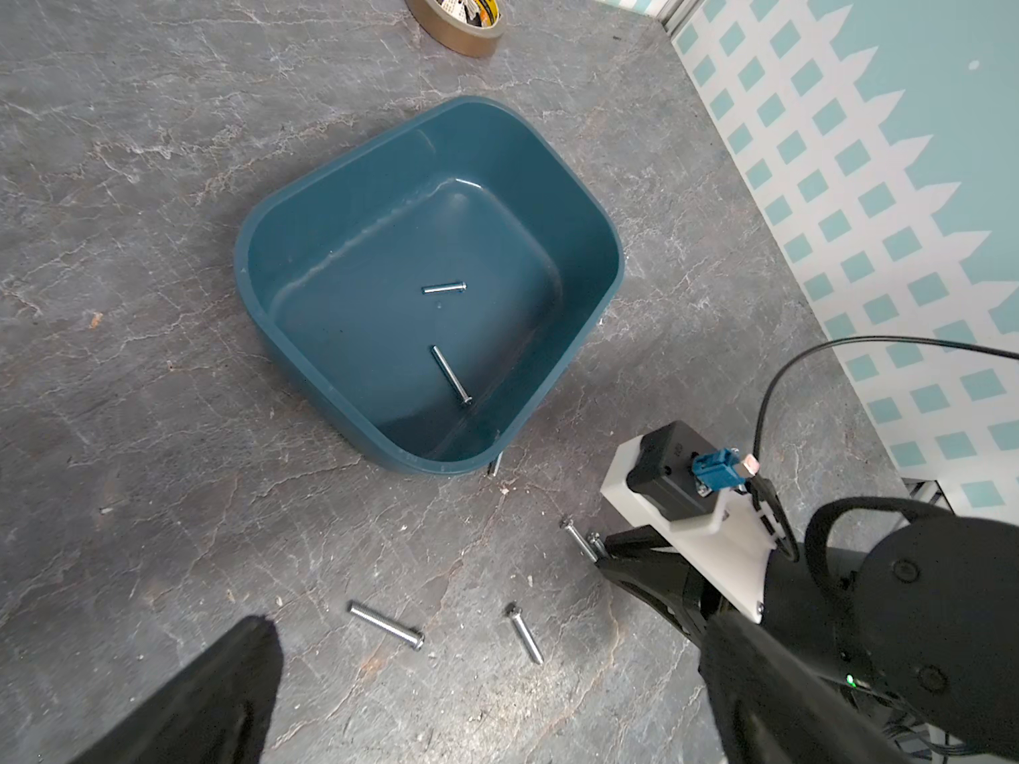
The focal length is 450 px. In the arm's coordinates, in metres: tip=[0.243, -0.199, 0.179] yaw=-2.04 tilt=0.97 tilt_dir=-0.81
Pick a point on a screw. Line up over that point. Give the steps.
Screw: pixel (512, 609)
Spot straight below the gripper: (344, 622)
Offset right in the image ~ 0.098 m
Offset up in the image ~ 0.006 m
Image right, in the arm's axes = (cos(yaw), sin(yaw)) = (cos(-2.04), sin(-2.04)) = (-0.452, -0.892)
Image up, in the arm's axes = (-sin(yaw), cos(yaw)) = (0.892, -0.452)
Move = offset right * image right + offset up * image up = 0.098 * (-0.452, -0.892) + 0.006 * (0.892, -0.452) = (-0.039, -0.090) m
Target = tip + move = (0.243, -0.199) + (-0.039, -0.090) = (0.204, -0.289) m
Length of the move = sqrt((-0.039)**2 + (-0.090)**2) = 0.098 m
Lined up to begin with (within 0.02 m)? 0.098 >= 0.02, so no
